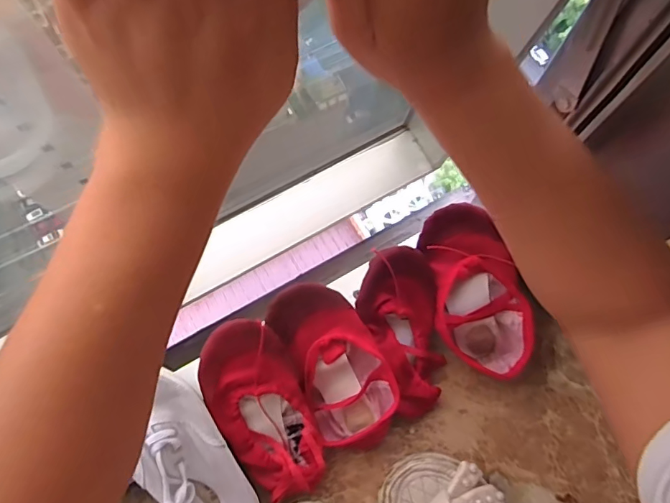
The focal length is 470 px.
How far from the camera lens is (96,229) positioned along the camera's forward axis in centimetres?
19.0

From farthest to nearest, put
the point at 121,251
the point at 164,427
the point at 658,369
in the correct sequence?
the point at 164,427, the point at 658,369, the point at 121,251

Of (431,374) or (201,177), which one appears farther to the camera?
(431,374)

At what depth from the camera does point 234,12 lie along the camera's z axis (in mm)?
155

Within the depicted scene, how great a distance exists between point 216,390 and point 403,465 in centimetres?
18.4

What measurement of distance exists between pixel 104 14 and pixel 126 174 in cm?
5.7

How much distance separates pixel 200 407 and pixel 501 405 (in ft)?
0.951

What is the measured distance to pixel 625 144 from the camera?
29.7 cm

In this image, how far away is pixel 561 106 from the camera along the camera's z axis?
0.312 m

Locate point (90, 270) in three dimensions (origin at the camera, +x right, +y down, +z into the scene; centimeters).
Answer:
(-9.9, 0.8, 19.2)

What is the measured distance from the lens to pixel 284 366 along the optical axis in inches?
16.58

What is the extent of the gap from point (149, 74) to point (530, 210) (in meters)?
0.202

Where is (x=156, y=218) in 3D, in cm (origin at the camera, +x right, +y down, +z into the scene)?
(-7.1, -1.3, 19.0)

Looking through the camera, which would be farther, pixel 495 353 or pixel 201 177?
pixel 495 353

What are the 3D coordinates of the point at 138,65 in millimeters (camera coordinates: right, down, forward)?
(-67, -63, 162)

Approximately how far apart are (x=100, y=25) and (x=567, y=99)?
0.274 meters

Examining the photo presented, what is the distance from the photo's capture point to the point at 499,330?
1.503ft

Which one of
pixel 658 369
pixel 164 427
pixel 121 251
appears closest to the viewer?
pixel 121 251

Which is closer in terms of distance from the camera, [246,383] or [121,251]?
[121,251]

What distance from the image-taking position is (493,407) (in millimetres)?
469

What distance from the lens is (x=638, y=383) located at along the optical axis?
0.255 m

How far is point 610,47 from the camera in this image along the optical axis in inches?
10.31

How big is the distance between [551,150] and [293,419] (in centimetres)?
32.5
